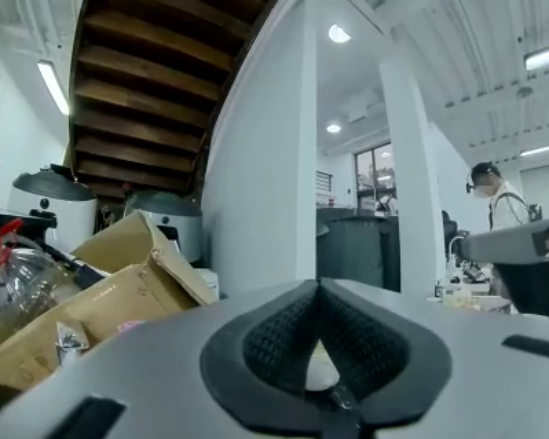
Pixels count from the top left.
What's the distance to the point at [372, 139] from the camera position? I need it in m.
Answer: approx. 5.83 m
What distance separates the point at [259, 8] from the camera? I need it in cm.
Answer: approx. 100 cm
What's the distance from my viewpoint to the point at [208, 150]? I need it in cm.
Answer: approx. 236 cm
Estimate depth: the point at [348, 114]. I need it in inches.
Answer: approx. 223 in
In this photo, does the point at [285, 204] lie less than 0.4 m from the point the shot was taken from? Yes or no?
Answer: no
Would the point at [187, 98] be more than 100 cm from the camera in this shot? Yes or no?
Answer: yes
